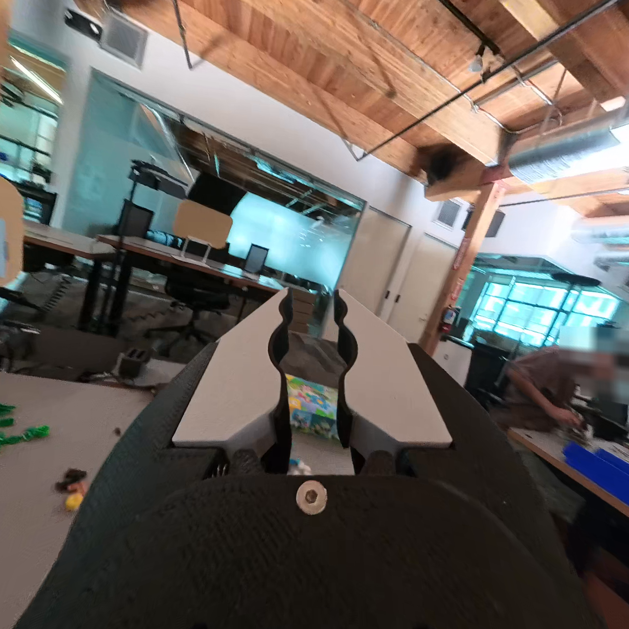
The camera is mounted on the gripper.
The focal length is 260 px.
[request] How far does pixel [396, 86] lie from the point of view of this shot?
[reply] approx. 2.69 m
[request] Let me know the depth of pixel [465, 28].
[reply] approx. 2.25 m
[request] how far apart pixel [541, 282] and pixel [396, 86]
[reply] approx. 4.17 m
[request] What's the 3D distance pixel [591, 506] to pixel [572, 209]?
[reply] approx. 4.47 m
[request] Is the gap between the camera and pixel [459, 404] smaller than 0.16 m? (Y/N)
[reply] Y
